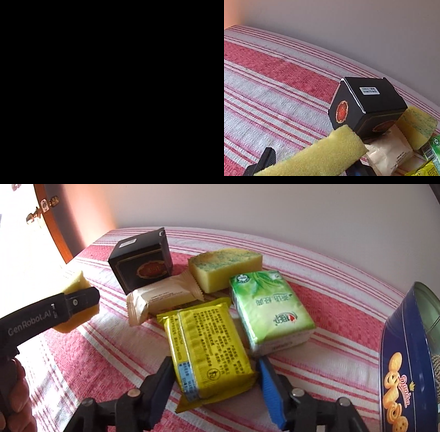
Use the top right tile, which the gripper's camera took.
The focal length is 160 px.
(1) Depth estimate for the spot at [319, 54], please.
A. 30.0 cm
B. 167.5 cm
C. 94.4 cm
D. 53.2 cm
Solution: A
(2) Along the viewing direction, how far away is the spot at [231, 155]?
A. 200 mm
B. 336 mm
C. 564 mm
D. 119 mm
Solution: D
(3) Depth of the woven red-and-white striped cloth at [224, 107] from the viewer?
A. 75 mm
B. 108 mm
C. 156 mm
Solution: C
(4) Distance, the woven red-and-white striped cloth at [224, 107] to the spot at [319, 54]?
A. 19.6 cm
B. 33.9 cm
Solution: A
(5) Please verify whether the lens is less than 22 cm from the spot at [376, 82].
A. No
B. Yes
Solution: B
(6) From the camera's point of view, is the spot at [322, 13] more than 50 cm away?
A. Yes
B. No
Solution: B
